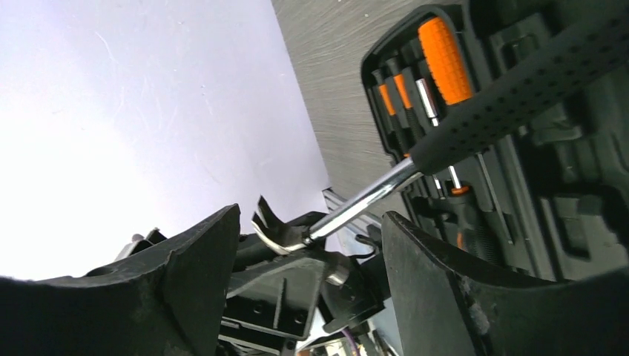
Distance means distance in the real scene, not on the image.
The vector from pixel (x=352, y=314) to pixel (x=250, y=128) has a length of 424 millimetres.
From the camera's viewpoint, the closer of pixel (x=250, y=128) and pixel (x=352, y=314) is pixel (x=352, y=314).
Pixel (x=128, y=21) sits 558 millimetres from the camera.
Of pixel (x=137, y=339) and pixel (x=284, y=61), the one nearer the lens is pixel (x=137, y=339).
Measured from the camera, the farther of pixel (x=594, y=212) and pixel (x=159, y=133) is pixel (x=159, y=133).
